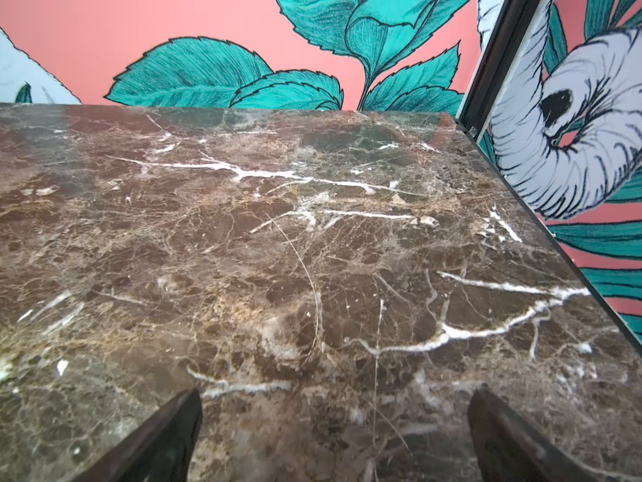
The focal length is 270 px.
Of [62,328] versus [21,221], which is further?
[21,221]

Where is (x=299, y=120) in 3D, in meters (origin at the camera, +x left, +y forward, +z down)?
(0.028, 0.362, -0.148)

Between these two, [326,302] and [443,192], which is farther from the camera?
[443,192]

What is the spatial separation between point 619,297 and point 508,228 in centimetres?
12.5

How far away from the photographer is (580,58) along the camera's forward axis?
11.00 inches

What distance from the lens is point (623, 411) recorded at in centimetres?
14.7

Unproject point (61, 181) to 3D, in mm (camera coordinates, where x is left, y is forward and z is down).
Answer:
(240, 261, -51)

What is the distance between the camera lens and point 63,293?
18.6 cm

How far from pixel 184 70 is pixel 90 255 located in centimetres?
27.9

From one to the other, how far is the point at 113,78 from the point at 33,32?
0.082m

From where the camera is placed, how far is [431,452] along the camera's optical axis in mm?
134

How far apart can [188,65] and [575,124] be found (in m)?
0.472

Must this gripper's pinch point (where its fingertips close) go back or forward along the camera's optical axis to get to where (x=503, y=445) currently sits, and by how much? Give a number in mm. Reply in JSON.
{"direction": "back", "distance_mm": 22}

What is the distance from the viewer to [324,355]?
16.4 cm

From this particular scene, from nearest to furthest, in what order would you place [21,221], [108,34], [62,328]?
[62,328] < [21,221] < [108,34]

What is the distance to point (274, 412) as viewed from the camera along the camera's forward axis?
14.4 centimetres

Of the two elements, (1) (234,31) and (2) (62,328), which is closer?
(2) (62,328)

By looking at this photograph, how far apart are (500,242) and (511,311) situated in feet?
0.221

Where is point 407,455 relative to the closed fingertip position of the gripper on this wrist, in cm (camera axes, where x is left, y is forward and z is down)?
(-3.9, 3.9, 4.9)

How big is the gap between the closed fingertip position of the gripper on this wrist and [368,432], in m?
0.065

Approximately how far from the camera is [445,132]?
14.19 inches

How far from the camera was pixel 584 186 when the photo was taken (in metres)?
0.275

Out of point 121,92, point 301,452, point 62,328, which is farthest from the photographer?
point 121,92

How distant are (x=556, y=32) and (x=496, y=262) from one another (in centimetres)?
28.9

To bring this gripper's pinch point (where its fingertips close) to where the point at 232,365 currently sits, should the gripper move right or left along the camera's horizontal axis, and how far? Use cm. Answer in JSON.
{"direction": "left", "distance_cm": 5.6}

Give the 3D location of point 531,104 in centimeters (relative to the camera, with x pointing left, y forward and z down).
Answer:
(-27.3, 34.0, -16.4)

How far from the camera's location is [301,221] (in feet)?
0.782
